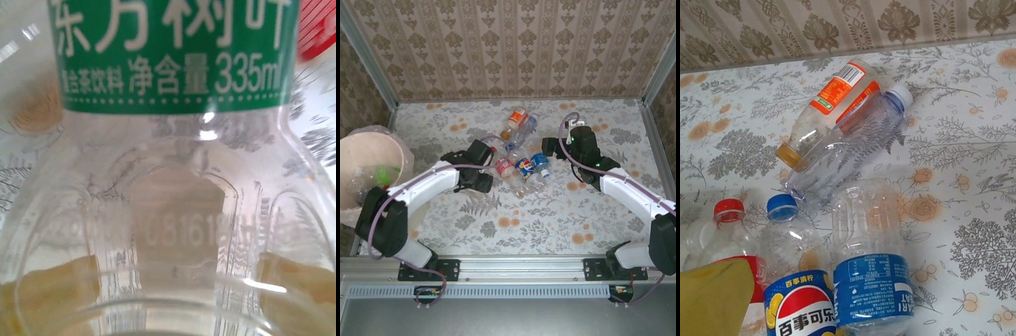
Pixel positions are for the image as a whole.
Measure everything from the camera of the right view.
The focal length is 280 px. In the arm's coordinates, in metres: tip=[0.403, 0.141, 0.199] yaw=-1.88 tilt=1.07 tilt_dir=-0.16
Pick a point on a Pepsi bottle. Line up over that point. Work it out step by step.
Pepsi bottle: pixel (796, 303)
Going straight down, the gripper lands at: (945, 322)
Offset right in the image ≈ -0.109 m
Offset up in the image ≈ 0.011 m
Image right, in the arm's axes = (cos(yaw), sin(yaw)) = (cos(-1.88), sin(-1.88)) = (-0.304, -0.953)
Image up, in the arm's axes = (-sin(yaw), cos(yaw)) = (0.953, -0.304)
Move = offset right × image right + offset up × image up = -0.109 × (-0.304, -0.953) + 0.011 × (0.953, -0.304) = (0.044, 0.101) m
Goal = tip + move = (0.403, 0.141) + (0.044, 0.101) = (0.447, 0.242) m
Distance to move = √(0.044² + 0.101²) = 0.110 m
Lined up already (within 0.02 m)? 0.110 ≥ 0.02, so no
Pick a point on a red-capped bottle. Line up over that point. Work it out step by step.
Red-capped bottle: pixel (727, 228)
Going straight down, the gripper lands at: (945, 322)
Offset right in the image ≈ -0.220 m
Offset up in the image ≈ 0.094 m
Image right, in the arm's axes = (cos(yaw), sin(yaw)) = (cos(-1.88), sin(-1.88)) = (-0.304, -0.953)
Image up, in the arm's axes = (-sin(yaw), cos(yaw)) = (0.953, -0.304)
Move = offset right × image right + offset up × image up = -0.220 × (-0.304, -0.953) + 0.094 × (0.953, -0.304) = (0.156, 0.181) m
Goal = tip + move = (0.403, 0.141) + (0.156, 0.181) = (0.559, 0.322) m
Distance to move = √(0.156² + 0.181²) = 0.239 m
Lined up already (within 0.02 m)? 0.239 ≥ 0.02, so no
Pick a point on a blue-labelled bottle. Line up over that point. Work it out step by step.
Blue-labelled bottle: pixel (870, 278)
Going straight down, the gripper lands at: (945, 322)
Offset right in the image ≈ -0.047 m
Offset up in the image ≈ 0.026 m
Image right, in the arm's axes = (cos(yaw), sin(yaw)) = (cos(-1.88), sin(-1.88)) = (-0.304, -0.953)
Image up, in the arm's axes = (-sin(yaw), cos(yaw)) = (0.953, -0.304)
Move = offset right × image right + offset up × image up = -0.047 × (-0.304, -0.953) + 0.026 × (0.953, -0.304) = (0.039, 0.037) m
Goal = tip + move = (0.403, 0.141) + (0.039, 0.037) = (0.442, 0.178) m
Distance to move = √(0.039² + 0.037²) = 0.054 m
Lined up already (within 0.02 m)? 0.054 ≥ 0.02, so no
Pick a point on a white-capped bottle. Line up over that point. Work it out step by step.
White-capped bottle: pixel (854, 141)
Going straight down, the gripper lands at: (945, 322)
Offset right in the image ≈ -0.085 m
Offset up in the image ≈ 0.197 m
Image right, in the arm's axes = (cos(yaw), sin(yaw)) = (cos(-1.88), sin(-1.88)) = (-0.304, -0.953)
Image up, in the arm's axes = (-sin(yaw), cos(yaw)) = (0.953, -0.304)
Move = offset right × image right + offset up × image up = -0.085 × (-0.304, -0.953) + 0.197 × (0.953, -0.304) = (0.214, 0.021) m
Goal = tip + move = (0.403, 0.141) + (0.214, 0.021) = (0.617, 0.162) m
Distance to move = √(0.214² + 0.021²) = 0.215 m
Lined up already (within 0.02 m)? 0.215 ≥ 0.02, so no
